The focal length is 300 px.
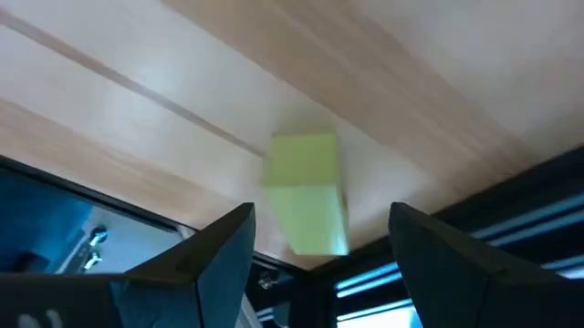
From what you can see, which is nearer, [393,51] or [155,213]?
[393,51]

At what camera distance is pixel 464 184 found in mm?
153

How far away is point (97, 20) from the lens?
4.18 inches

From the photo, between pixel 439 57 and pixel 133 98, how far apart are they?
4.99 inches

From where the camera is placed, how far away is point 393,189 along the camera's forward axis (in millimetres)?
162

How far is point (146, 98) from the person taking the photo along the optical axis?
5.19 inches

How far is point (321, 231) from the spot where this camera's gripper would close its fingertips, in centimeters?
3.7

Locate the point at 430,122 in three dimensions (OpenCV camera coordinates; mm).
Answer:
(57, -19, 125)

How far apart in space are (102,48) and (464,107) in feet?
0.474

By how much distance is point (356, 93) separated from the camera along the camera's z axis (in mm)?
118

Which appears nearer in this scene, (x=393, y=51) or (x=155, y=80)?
(x=393, y=51)

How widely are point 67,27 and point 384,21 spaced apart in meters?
0.115

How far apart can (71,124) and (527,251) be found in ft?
0.805

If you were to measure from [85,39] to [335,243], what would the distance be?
140 mm

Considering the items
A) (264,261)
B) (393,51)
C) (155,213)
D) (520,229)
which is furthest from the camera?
(264,261)

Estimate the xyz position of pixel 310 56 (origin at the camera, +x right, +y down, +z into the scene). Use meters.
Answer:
(0.006, -0.040, 0.108)

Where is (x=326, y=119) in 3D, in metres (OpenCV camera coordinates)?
(0.014, -0.020, 0.130)

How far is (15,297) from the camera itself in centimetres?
3.6

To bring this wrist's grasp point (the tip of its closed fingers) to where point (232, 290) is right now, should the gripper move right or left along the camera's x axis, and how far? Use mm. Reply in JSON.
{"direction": "left", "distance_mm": 28}

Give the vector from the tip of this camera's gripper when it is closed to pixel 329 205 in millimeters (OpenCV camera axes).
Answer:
(4, -2, 17)

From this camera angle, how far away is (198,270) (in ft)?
0.204

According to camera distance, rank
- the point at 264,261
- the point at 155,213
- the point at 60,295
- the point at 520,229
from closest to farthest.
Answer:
1. the point at 60,295
2. the point at 520,229
3. the point at 155,213
4. the point at 264,261

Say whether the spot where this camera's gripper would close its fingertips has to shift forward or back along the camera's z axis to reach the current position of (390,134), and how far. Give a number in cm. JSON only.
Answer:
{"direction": "forward", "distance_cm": 2.3}

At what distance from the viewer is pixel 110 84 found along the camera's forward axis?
0.419ft

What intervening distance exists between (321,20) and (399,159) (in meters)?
0.077

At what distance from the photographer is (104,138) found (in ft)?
0.511

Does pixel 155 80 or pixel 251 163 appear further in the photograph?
pixel 251 163
